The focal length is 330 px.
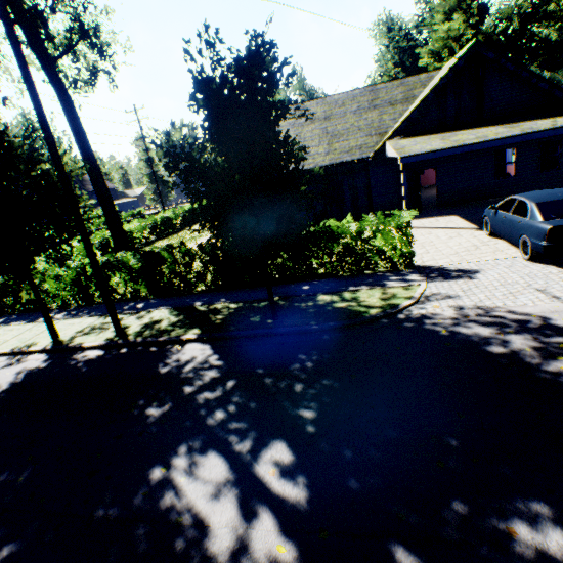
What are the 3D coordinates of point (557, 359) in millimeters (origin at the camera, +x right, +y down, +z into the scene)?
(4414, 1239, 5398)

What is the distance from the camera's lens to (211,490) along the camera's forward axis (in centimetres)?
430

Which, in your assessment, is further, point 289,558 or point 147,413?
point 147,413

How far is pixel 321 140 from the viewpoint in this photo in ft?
65.4

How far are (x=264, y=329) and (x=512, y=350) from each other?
4.98m

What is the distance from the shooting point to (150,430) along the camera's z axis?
5.57 meters

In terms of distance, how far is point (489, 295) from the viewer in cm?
777

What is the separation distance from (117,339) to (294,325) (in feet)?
16.6

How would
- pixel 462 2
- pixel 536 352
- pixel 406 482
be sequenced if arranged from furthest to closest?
1. pixel 462 2
2. pixel 536 352
3. pixel 406 482

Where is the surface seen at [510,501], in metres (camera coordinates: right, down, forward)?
(2.38, 2.28, 3.56)

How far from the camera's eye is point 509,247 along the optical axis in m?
10.6

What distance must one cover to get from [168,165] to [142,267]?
6.76 meters

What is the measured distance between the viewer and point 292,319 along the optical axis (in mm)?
8305

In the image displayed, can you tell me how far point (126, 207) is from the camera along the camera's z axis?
237 ft

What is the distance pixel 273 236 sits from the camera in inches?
325

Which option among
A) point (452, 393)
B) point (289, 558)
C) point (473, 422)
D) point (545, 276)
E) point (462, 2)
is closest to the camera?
point (289, 558)

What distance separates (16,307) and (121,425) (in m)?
12.4

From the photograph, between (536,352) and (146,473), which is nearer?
(146,473)

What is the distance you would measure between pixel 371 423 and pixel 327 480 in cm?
111

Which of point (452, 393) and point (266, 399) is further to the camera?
point (266, 399)

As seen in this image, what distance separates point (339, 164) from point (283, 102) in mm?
13823

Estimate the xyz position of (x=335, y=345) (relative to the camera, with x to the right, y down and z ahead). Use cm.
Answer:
(113, 134, 703)

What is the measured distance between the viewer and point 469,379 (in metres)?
5.34
